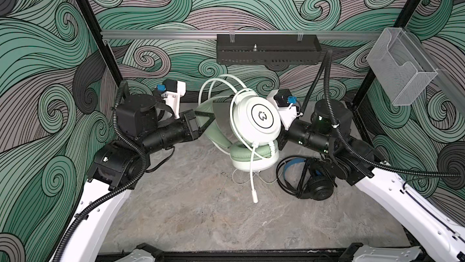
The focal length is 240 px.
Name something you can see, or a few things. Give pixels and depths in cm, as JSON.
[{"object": "black headphones with blue band", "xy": [312, 186], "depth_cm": 86.7}, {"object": "aluminium horizontal rail", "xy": [106, 35], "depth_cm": 97.2}]
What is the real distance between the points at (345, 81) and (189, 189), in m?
0.920
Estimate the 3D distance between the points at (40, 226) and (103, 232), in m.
0.468
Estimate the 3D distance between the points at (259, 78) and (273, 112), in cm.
75.0
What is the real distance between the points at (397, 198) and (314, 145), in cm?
17.4
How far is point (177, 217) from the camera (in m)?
0.865
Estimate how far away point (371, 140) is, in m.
1.161
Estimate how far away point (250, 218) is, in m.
0.865
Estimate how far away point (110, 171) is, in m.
0.408
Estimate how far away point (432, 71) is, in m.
0.772
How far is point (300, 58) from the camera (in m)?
0.951
